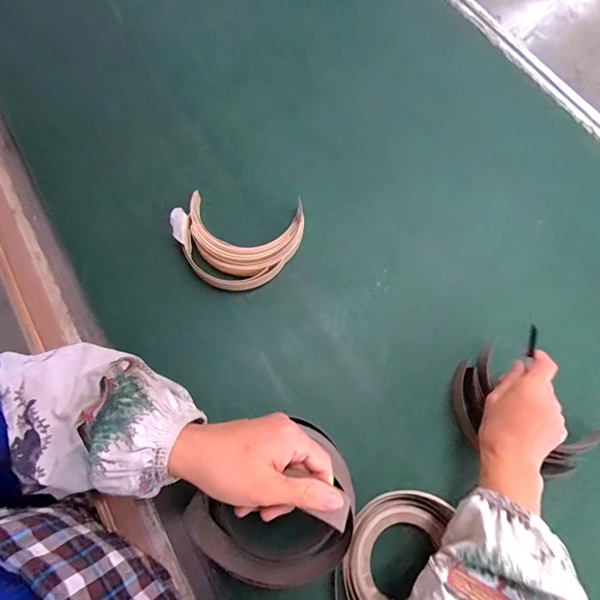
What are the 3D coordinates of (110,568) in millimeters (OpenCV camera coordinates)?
(-124, 175, 244)

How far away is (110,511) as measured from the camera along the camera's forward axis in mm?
355

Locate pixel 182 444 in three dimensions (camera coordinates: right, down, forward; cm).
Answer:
(-8.4, 10.3, 26.8)

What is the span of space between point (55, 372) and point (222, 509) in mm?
212

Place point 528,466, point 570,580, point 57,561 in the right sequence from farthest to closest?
point 528,466, point 570,580, point 57,561

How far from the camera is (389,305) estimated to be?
20.14 inches

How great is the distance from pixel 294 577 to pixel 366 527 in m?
0.085

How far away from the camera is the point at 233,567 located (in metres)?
0.375

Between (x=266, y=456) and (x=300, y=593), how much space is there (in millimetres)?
218

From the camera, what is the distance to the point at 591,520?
0.415 meters

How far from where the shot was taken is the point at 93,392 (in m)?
0.294

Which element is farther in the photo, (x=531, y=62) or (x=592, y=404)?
(x=531, y=62)

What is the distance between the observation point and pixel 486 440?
14.82 inches

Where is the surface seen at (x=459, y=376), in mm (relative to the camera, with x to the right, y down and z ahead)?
(197, 95, 462)

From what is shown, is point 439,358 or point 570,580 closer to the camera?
point 570,580

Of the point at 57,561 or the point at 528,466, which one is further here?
the point at 528,466

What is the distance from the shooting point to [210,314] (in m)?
0.499

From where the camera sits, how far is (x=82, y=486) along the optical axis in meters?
0.291

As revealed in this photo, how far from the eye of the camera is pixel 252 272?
493 mm

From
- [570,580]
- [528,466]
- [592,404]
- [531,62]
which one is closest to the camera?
[570,580]

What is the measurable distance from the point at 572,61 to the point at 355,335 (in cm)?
246.3

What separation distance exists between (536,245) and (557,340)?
139 millimetres

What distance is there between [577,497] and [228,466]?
16.15 inches
